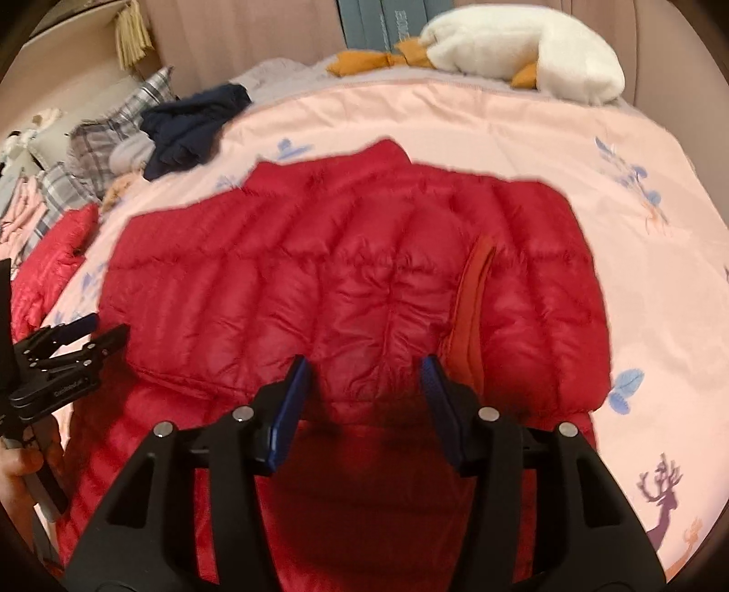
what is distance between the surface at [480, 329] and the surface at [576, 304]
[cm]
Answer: It comes to 5.8 cm.
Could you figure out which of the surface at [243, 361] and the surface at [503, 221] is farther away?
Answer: The farther one is the surface at [503, 221].
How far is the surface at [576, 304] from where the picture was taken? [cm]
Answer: I'd say 11.7 cm.
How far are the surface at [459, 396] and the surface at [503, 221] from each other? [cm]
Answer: Approximately 11.9 cm.
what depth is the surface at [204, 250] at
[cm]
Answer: It's 17.0 cm away.
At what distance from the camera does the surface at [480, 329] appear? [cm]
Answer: Around 12.7 cm.
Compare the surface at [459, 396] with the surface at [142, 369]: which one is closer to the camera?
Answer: Looks like the surface at [459, 396].
